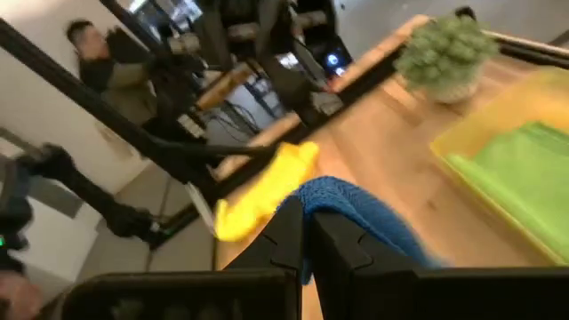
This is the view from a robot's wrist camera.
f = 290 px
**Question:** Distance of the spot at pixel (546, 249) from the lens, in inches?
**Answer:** About 12.2 inches

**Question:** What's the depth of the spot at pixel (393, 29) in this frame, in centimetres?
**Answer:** About 279.0 centimetres

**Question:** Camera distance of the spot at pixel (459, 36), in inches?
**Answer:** About 18.0 inches

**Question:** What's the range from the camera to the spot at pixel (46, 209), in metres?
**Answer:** About 3.431 metres

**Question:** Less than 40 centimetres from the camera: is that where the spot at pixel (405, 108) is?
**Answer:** No

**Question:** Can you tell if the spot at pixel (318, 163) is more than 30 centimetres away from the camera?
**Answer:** Yes

